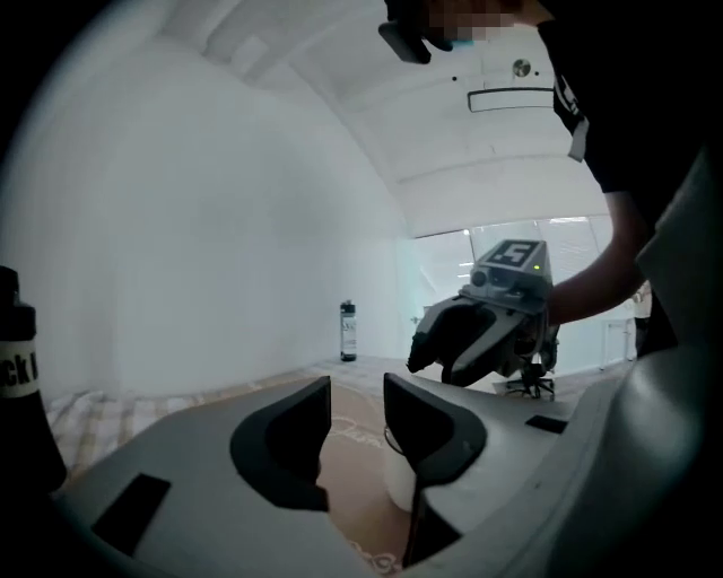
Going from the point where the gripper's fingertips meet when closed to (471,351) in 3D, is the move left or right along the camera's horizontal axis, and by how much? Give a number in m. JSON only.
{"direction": "right", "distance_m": 0.076}

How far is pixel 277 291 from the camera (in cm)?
55.1

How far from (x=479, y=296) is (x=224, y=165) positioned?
2.355 feet

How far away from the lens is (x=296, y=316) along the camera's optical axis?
613 millimetres

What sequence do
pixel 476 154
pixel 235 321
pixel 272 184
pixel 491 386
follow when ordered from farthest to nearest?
pixel 476 154 > pixel 272 184 > pixel 235 321 > pixel 491 386

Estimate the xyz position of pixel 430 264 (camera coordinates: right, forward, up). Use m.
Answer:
(1.148, 2.688, 0.397)

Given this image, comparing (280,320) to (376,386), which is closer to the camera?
(376,386)

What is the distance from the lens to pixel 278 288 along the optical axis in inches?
21.93

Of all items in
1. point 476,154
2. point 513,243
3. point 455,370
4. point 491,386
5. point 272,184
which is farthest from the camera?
point 476,154

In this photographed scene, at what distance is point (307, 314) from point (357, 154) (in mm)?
1465

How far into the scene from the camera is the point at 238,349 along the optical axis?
411mm

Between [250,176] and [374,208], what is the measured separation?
1102 mm

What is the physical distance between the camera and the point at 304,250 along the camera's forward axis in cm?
67.9

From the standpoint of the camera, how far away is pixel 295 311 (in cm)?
61.1

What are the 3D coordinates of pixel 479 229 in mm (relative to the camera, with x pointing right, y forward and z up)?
(1809, 2233, 907)

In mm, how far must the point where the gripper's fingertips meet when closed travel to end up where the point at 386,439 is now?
223

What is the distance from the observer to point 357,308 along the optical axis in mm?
975

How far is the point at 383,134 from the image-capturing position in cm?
161.3

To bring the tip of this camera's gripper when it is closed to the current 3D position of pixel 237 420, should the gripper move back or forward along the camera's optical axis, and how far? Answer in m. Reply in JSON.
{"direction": "back", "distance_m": 0.063}

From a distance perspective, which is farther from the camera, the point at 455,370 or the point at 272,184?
the point at 272,184

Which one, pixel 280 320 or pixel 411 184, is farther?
pixel 411 184

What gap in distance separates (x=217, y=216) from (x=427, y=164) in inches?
106.09

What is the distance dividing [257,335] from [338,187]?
36.23 inches

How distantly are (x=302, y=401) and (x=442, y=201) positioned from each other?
2924 mm

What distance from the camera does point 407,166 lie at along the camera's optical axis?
2.129m

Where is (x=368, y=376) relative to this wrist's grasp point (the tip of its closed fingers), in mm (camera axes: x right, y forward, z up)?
(15, 404, -232)

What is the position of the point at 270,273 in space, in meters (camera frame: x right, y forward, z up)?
(-0.307, 0.533, 0.050)
